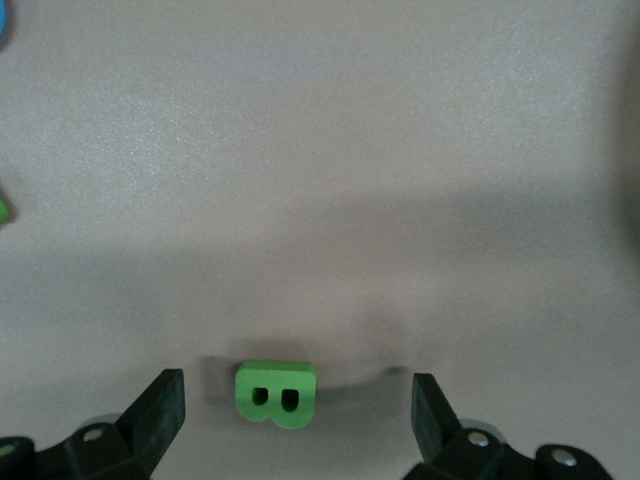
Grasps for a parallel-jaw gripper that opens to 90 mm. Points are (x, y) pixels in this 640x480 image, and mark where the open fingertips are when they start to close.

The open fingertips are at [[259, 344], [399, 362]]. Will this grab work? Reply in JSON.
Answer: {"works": false, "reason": "slips"}

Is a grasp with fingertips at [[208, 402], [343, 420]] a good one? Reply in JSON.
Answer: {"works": true}

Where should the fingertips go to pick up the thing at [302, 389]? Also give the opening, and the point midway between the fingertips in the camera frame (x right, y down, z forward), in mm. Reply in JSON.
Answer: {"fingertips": [[277, 441], [278, 334]], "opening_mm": 45, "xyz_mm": [-18, 56, 151]}

